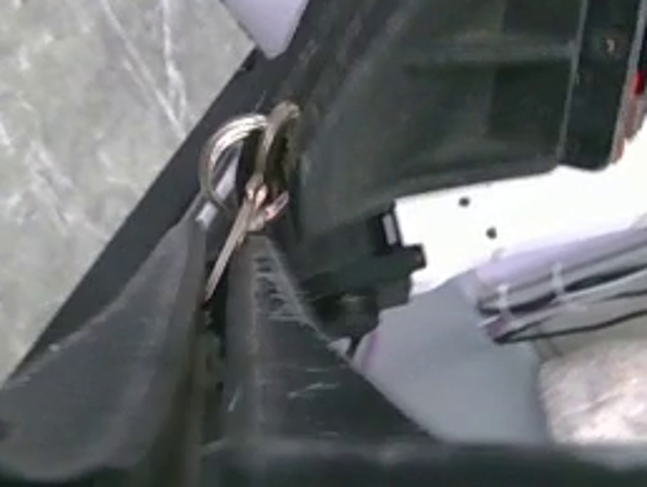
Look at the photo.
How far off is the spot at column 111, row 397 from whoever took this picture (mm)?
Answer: approx. 85 millimeters
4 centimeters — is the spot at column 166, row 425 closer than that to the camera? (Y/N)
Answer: N
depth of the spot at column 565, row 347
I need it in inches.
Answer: approx. 36.3 inches
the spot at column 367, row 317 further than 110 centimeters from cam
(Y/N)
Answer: N
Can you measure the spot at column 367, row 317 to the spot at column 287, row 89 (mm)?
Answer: approx. 376 millimeters
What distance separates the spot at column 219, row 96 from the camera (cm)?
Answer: approx. 71.8 centimeters
